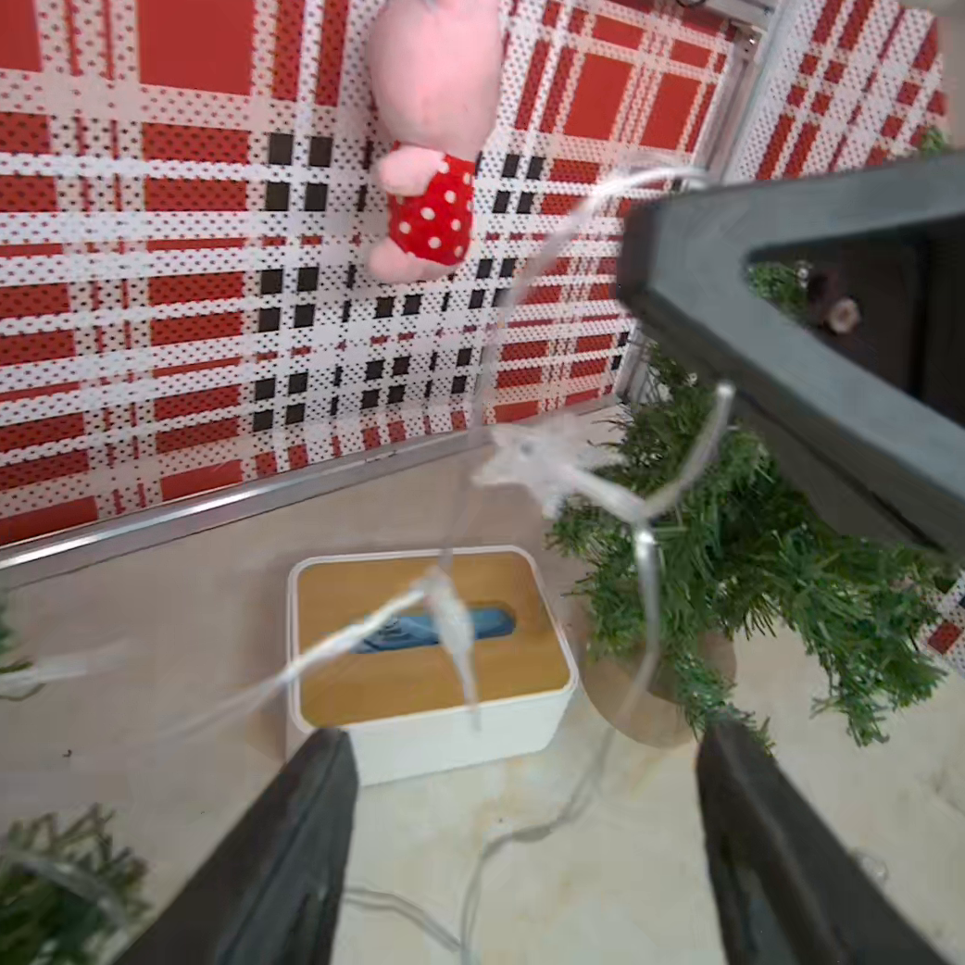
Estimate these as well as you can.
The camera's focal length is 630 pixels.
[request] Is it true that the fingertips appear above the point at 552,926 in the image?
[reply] yes
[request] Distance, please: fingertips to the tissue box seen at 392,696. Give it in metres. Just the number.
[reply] 0.30
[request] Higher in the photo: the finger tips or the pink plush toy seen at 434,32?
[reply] the pink plush toy seen at 434,32
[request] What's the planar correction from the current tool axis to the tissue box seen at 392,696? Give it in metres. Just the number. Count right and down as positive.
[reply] (-0.08, 0.22)
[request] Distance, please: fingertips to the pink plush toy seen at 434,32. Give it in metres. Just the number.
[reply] 0.39
